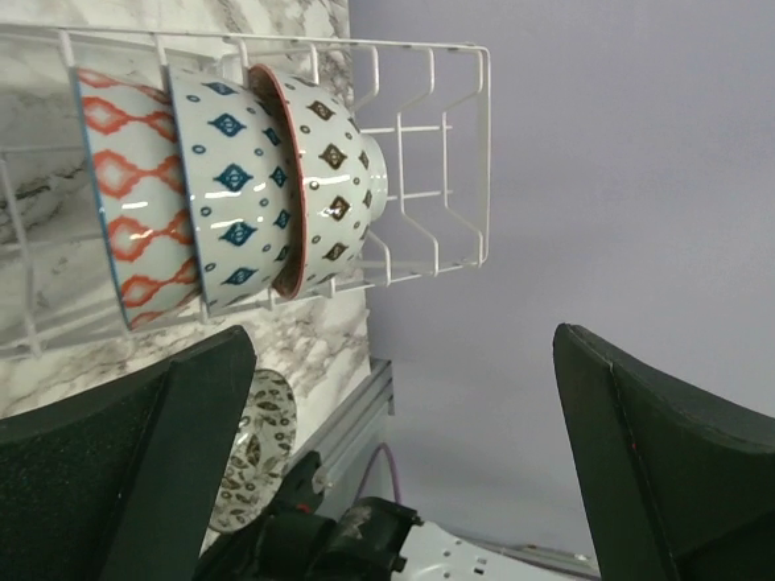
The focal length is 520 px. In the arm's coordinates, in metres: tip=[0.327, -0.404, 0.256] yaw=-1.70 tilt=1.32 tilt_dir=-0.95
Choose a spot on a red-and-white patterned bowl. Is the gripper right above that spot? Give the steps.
Red-and-white patterned bowl: at (127, 118)
Spot straight below the gripper: left of the picture
Offset right in the picture: about 0.017 m
Offset up in the picture: about 0.069 m
Picture right, in the arm's axes = (cos(yaw), sin(yaw)) = (cos(-1.70), sin(-1.70)) = (-0.129, -0.992)
Picture up, in the arm's axes = (-sin(yaw), cos(yaw)) = (0.992, -0.129)
Move = offset right * picture right + offset up * picture up = 0.017 * (-0.129, -0.992) + 0.069 * (0.992, -0.129) = (0.066, -0.026) m
New position = tip + move = (0.327, -0.404) + (0.066, -0.026) = (0.393, -0.430) m
Distance to move = sqrt(0.066^2 + (-0.026)^2) = 0.071 m
Lined up (within 0.02 m)? 0.071 >= 0.02, so no
